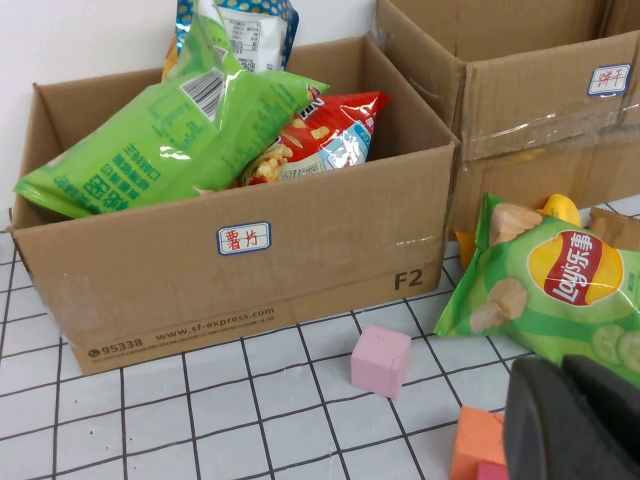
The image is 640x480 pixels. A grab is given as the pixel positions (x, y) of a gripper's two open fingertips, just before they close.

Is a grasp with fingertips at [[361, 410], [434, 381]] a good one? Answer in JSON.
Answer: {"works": false, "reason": "slips"}

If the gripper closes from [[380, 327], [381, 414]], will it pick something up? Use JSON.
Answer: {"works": false, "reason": "blocked"}

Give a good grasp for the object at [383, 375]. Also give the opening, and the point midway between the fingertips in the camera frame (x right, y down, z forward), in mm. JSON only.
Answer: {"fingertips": [[323, 365], [440, 371]], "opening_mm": 89, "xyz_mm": [49, 92, 460]}

